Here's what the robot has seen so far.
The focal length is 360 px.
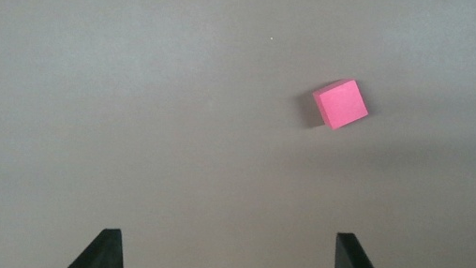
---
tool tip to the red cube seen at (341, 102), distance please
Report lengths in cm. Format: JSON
{"answer_cm": 42.6}

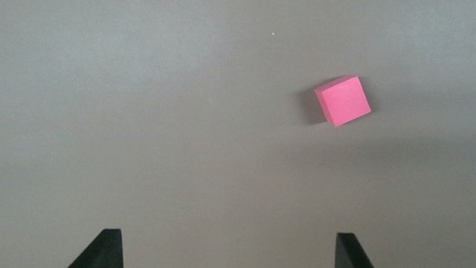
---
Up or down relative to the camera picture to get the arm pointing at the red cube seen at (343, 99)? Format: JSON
{"answer": "up"}

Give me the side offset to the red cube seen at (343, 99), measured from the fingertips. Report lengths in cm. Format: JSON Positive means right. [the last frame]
{"right_cm": 14.7}

